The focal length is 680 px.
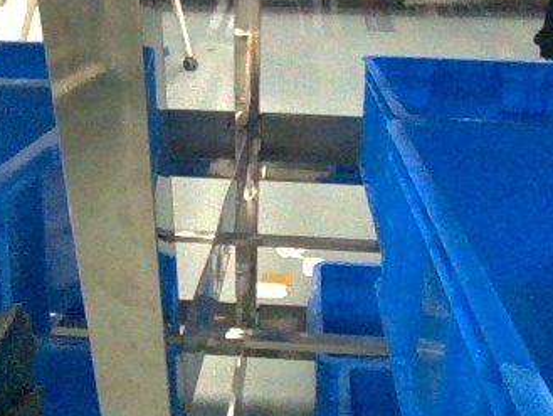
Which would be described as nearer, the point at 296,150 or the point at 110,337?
the point at 110,337

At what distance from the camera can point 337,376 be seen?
0.96 metres

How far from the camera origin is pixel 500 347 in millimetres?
282

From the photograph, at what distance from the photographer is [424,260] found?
1.423 ft

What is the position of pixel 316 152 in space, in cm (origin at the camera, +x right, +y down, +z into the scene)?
(6.4, -9.0, 109.0)

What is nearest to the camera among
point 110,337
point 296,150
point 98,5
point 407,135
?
point 98,5

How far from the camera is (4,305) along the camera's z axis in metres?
0.47

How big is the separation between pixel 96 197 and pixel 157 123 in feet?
0.13

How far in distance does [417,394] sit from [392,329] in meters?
0.10

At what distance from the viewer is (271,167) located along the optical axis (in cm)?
110.2

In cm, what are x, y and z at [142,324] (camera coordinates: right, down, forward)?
(-6.3, 5.4, 31.8)

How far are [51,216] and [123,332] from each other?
0.24 m

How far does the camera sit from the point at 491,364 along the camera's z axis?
11.48 inches

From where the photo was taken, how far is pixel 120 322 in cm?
31.7

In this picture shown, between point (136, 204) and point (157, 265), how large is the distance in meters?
0.03

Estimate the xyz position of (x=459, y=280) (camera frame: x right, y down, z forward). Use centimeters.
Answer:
(9.2, 3.6, 34.7)

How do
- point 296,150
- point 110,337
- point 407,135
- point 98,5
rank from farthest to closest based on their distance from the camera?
point 296,150 > point 407,135 > point 110,337 > point 98,5

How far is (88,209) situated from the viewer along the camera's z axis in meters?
0.28

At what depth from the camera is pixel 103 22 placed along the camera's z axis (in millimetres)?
243

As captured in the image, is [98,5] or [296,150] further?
[296,150]

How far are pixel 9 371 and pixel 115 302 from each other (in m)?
0.22
